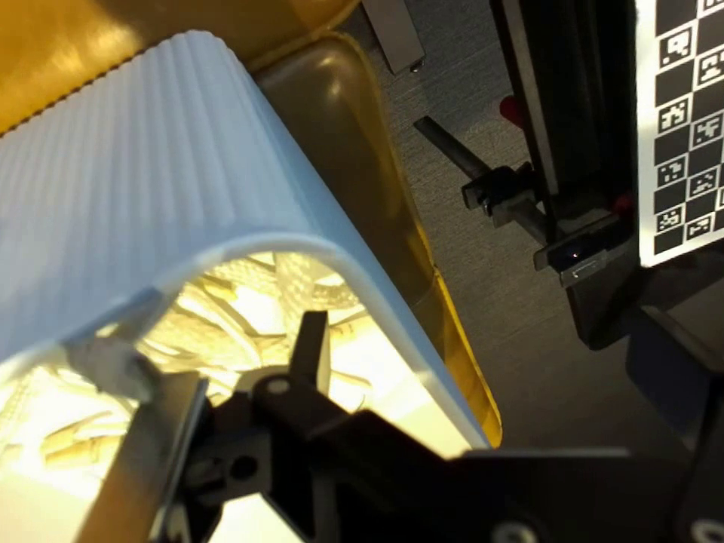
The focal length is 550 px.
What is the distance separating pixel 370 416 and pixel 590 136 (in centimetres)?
31.1

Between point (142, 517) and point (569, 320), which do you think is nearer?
point (142, 517)

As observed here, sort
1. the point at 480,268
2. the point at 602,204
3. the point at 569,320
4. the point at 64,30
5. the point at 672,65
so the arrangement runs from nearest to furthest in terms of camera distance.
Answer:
the point at 64,30 < the point at 672,65 < the point at 602,204 < the point at 480,268 < the point at 569,320

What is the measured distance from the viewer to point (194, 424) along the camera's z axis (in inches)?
4.05

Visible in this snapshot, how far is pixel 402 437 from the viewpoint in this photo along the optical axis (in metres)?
0.091

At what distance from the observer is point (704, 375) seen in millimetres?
124

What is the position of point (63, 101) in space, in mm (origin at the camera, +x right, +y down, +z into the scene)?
(-129, -74, 246)

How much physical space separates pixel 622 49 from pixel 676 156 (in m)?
0.078

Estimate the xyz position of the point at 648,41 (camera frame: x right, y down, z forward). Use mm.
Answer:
(135, -108, 255)

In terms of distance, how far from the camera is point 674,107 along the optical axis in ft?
0.932

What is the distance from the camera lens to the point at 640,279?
0.462 m

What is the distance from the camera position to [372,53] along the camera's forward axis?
1.027 meters

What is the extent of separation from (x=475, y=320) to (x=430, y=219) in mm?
453

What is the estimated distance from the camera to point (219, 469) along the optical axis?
4.39 inches

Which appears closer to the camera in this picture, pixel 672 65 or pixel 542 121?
pixel 672 65

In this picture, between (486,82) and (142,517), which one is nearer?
(142,517)

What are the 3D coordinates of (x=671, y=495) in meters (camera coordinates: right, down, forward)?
(0.045, 0.032, 0.078)

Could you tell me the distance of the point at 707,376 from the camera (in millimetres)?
123

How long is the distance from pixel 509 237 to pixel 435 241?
0.225 meters

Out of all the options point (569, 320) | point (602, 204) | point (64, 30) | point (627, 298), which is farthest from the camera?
point (569, 320)

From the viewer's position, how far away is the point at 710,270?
48.9cm

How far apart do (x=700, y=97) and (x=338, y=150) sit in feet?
0.633

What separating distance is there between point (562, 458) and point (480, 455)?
15 millimetres
